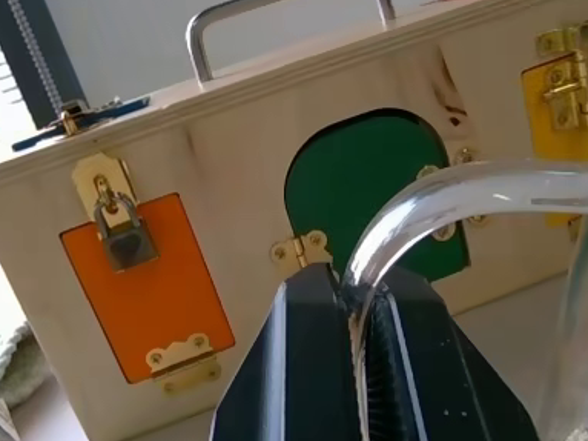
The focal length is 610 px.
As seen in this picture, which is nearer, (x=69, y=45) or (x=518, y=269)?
(x=518, y=269)

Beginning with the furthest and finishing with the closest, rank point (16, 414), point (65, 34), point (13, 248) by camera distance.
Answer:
1. point (65, 34)
2. point (16, 414)
3. point (13, 248)

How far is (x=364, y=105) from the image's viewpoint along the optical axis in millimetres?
226

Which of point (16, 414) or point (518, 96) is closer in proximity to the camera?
point (518, 96)

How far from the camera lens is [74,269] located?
0.723 ft

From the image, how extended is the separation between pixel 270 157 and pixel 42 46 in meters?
0.405

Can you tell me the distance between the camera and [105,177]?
0.692 ft

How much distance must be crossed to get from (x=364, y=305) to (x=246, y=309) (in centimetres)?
15.8

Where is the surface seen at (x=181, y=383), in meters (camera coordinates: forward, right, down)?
(0.242, -0.045, 0.066)

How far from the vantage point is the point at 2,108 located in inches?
23.69

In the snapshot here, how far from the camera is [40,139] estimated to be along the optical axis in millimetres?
223

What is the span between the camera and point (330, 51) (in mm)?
218

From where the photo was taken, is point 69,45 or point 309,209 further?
point 69,45

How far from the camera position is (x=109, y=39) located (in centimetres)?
54.7

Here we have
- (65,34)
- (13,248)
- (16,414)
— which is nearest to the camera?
(13,248)

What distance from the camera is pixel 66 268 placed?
21.9cm

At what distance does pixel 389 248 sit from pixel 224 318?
6.29 inches

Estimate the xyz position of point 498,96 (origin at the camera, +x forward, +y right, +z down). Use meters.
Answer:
(0.239, 0.080, -0.049)

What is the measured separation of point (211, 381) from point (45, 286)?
7.5cm

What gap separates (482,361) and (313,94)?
0.533 feet

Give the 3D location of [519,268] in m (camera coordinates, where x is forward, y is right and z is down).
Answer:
(0.250, 0.093, 0.020)

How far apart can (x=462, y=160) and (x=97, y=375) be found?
16.6cm

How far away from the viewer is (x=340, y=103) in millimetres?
224
